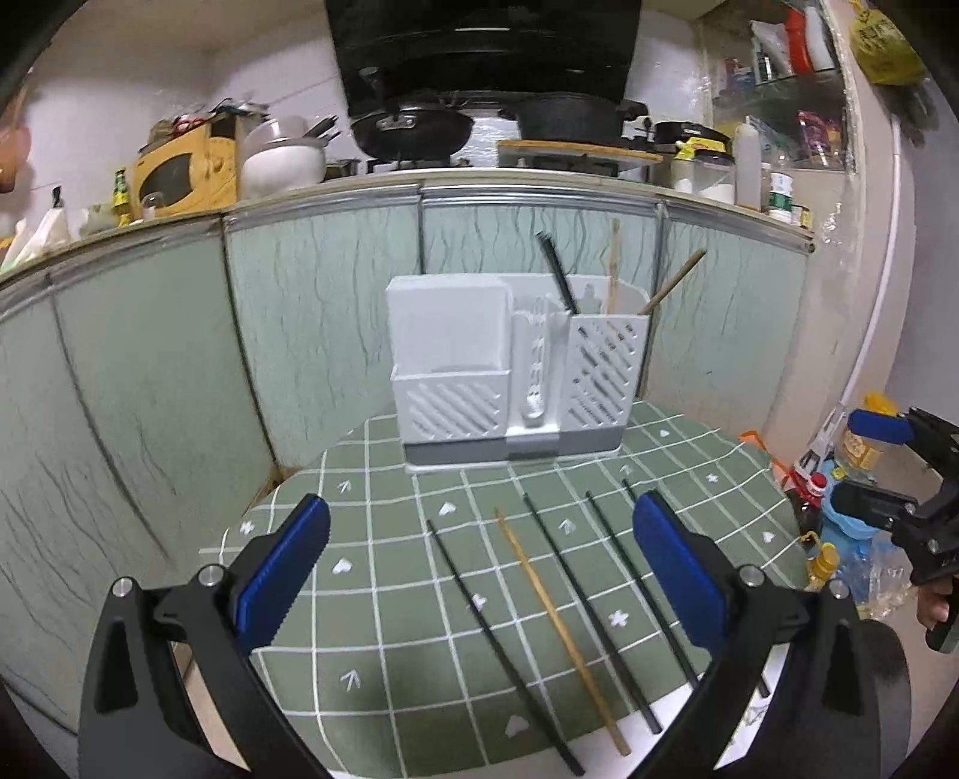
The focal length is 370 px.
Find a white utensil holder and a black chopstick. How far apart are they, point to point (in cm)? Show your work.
White utensil holder: pixel (551, 388), depth ≈ 34.7 cm
Black chopstick: pixel (534, 707), depth ≈ 16.8 cm
Gap across the image ≈ 20.6 cm
Depth gap = 34.7 - 16.8 = 17.9 cm
Straight-line distance = √(gap across the image² + depth gap²) = √(20.6² + 17.9²) = 27.3 cm
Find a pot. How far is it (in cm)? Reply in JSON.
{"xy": [570, 117], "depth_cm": 66.8}
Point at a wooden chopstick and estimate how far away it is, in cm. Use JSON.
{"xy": [521, 555], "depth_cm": 27.6}
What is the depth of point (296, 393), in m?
0.789
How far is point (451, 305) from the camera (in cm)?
31.3
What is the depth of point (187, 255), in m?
0.511
